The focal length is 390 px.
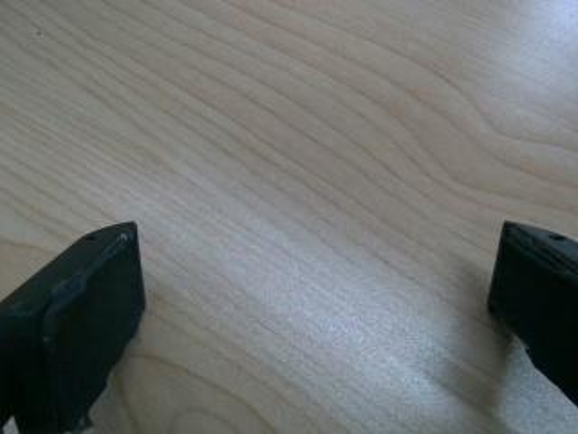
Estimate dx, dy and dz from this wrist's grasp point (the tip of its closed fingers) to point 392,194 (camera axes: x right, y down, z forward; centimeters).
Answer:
(2.4, -1.3, 0.3)

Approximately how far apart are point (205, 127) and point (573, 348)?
4.29 inches

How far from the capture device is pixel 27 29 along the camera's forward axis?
14.8 cm

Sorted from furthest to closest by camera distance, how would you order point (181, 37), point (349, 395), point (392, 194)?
point (181, 37)
point (392, 194)
point (349, 395)

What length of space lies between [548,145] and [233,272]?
0.345 feet

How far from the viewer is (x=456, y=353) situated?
0.313ft

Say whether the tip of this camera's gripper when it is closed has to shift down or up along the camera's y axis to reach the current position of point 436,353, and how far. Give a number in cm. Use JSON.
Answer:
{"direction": "down", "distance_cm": 2.7}

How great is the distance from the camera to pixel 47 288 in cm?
6.0

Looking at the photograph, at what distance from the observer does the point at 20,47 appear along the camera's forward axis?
14.4 cm

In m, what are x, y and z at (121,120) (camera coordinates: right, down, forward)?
(-0.055, -0.032, 0.128)

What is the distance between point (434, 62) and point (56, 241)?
0.448 feet

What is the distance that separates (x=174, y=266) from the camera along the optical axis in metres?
0.105

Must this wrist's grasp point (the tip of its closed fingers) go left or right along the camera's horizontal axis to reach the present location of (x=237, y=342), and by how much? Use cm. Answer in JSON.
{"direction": "left", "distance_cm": 1.9}

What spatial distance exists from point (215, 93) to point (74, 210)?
2.32 inches

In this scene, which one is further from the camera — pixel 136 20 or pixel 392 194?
pixel 136 20

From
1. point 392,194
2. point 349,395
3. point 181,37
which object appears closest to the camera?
point 349,395

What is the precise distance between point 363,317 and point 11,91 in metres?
0.139

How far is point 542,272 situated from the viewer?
72 mm

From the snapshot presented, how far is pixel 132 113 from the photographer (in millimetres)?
129

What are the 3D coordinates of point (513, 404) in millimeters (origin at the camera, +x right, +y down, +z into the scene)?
(52, 43, 91)

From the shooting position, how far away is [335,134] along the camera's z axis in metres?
0.126

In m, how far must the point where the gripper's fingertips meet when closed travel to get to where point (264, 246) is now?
0.014

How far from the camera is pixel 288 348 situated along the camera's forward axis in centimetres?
9.6

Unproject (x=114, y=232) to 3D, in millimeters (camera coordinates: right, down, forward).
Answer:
(-35, 3, 79)

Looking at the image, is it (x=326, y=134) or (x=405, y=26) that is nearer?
(x=326, y=134)

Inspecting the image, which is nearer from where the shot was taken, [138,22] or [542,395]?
[542,395]

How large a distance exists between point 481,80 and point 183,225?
0.368ft
